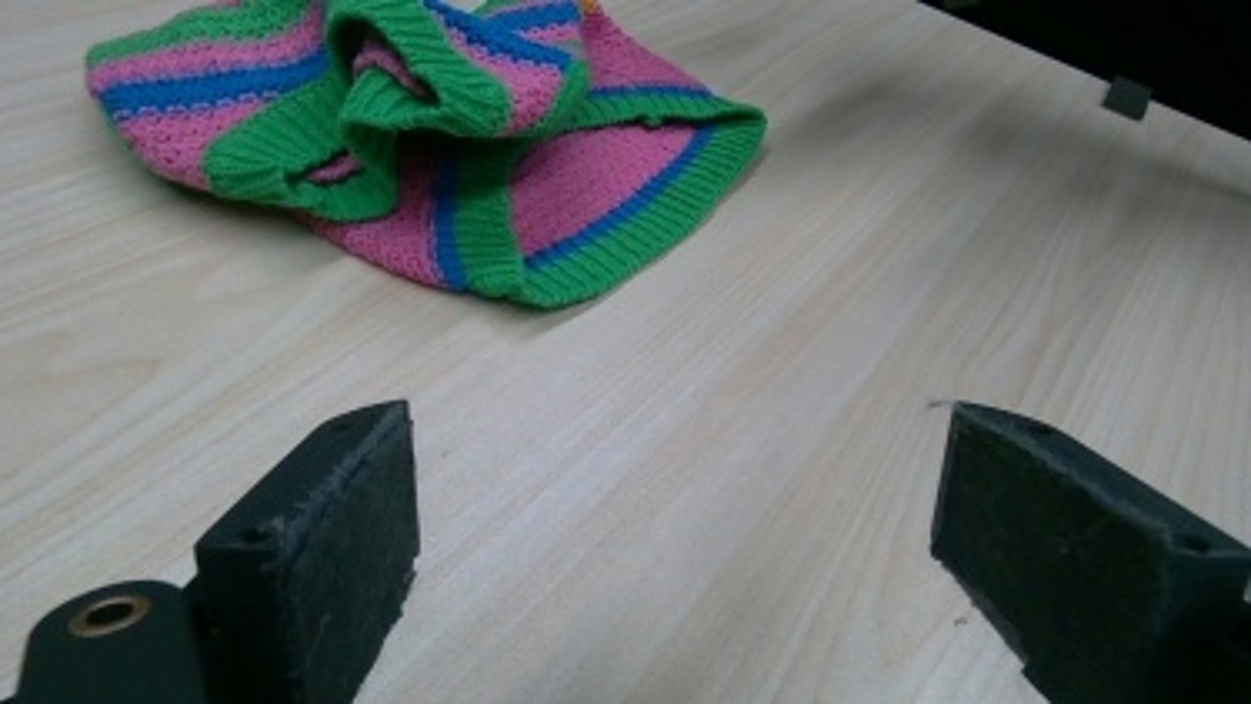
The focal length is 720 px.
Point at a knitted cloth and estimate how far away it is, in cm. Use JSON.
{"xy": [445, 175], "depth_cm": 21.8}
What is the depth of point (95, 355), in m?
0.167
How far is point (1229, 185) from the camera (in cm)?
33.5
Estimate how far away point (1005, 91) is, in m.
0.362
